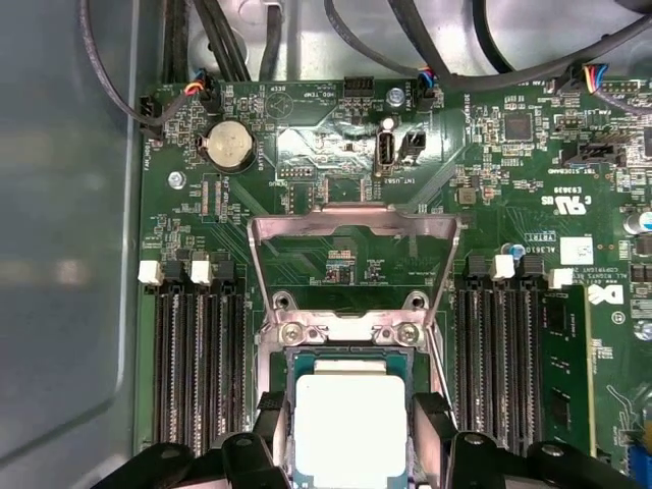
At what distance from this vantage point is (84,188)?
0.462ft

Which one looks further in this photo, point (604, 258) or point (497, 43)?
point (497, 43)

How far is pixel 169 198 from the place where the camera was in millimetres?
174

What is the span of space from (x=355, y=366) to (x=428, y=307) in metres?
0.038

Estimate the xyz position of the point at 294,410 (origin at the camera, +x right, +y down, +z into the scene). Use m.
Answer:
(-0.012, 0.062, 0.156)

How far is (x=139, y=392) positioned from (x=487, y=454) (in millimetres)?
137

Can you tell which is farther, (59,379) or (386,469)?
(386,469)

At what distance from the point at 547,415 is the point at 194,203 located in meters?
0.166

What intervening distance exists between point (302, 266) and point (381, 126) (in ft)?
0.216

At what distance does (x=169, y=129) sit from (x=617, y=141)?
0.628 feet

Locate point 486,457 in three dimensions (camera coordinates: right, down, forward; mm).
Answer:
(37, 48, 93)

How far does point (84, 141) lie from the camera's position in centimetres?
14.1

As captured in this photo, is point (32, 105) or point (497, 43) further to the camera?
point (497, 43)

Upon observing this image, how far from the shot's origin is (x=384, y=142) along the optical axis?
0.162 m

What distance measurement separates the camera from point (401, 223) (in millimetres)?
169

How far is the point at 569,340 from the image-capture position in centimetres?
14.1

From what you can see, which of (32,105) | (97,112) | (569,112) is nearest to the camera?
(32,105)

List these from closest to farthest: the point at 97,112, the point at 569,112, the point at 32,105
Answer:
the point at 32,105, the point at 97,112, the point at 569,112

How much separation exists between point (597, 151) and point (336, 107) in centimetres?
10.8

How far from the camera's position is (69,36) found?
5.24 inches

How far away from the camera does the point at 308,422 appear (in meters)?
0.153

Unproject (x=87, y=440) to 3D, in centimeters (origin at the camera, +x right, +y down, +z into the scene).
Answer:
(-8.5, 6.8, 14.1)

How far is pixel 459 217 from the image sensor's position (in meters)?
0.170
